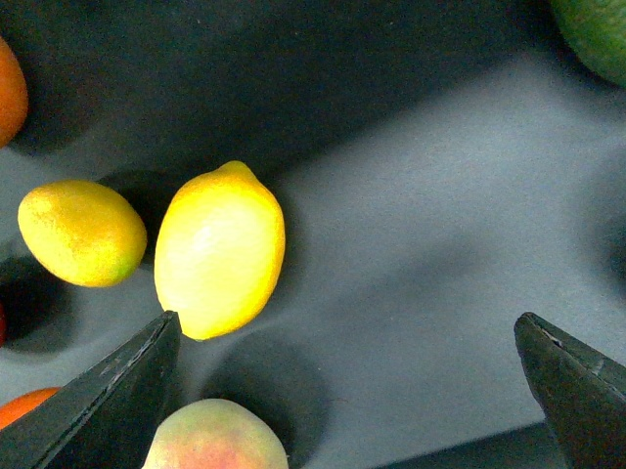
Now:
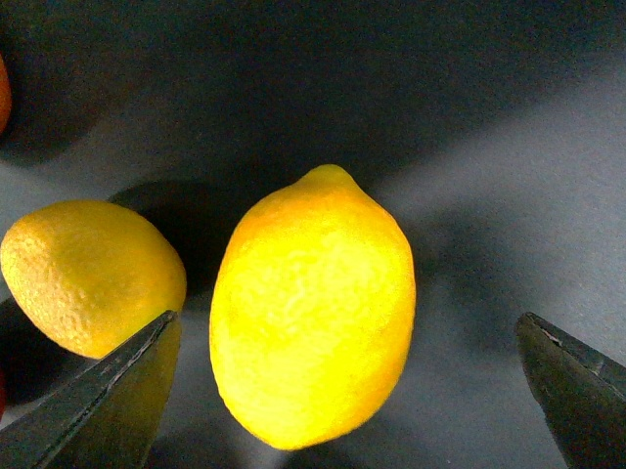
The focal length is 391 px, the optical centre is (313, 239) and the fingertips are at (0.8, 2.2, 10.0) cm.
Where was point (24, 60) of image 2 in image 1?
[40, 79]
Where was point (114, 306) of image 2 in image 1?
[96, 246]
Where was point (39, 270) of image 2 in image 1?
[47, 221]
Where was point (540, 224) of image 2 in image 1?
[362, 208]
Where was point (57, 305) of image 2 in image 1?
[57, 244]
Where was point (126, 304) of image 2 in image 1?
[103, 245]
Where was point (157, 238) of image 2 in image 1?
[128, 208]
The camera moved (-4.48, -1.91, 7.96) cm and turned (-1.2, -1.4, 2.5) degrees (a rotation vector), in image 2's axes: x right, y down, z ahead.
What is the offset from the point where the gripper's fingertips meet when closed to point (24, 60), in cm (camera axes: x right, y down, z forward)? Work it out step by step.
In image 1: (40, 79)
Lens distortion: small
Without the rotation = (40, 79) rotated by (1.2, 1.4, -2.5) degrees = (45, 84)
Parallax in y = 84 - 60 = 24 px
Pixels from centre = 84 - 239 = -155 px
Depth = (focal length * move down - pixels from centre * move ahead) / parallax = (391 * (-1.91) - (-155) * 7.96) / 24 = (-746.81 - (-1233.8)) / 24 = 486.99 / 24 = 20.3 cm
Right of the camera ~ -15.1 cm
Down from the camera ~ -9.4 cm
From the fingertips = (right, down, depth) - fingertips = (-15.1, -9.4, 20.3) - (0.8, 2.2, 10.0) = (-15.9, -11.6, 10.3) cm
Would the fingertips close on that exact spot? no
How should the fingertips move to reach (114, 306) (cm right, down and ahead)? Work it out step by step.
In image 1: (96, 246)
Lens distortion: small
Without the rotation = (96, 246) rotated by (1.2, 1.4, -2.5) degrees = (109, 247)
Parallax in y = 247 - 306 = -59 px
Pixels from centre = 247 - 239 = 8 px
Depth = (focal length * move down - pixels from centre * move ahead) / parallax = (391 * (-1.91) - 8 * 7.96) / (-59) = (-746.81 - 63.68) / (-59) = -810.49 / (-59) = 13.7 cm
Right of the camera = (x - centre x) * depth / focal length = (114 - 313) * 13.7 / 391 = -7.0 cm
Down from the camera = (y - centre y) * depth / focal length = (306 - 239) * 13.7 / 391 = 2.3 cm
From the fingertips = (right, down, depth) - fingertips = (-7.0, 2.3, 13.7) - (0.8, 2.2, 10.0) = (-7.8, 0.1, 3.7) cm
Would the fingertips close on that exact spot? no
